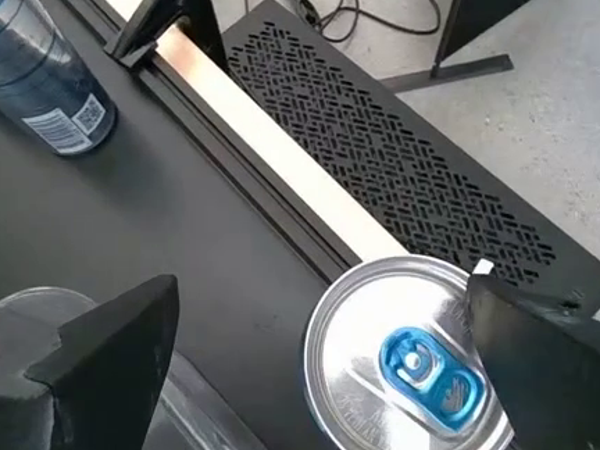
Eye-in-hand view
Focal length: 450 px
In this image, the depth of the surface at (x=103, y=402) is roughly 2.8 inches.
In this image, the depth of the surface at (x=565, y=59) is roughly 49.0 inches.
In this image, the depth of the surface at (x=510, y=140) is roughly 46.6 inches.
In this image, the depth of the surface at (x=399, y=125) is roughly 23.1 inches.
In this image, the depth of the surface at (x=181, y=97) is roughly 10.9 inches.
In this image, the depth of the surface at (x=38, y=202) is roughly 10.7 inches.
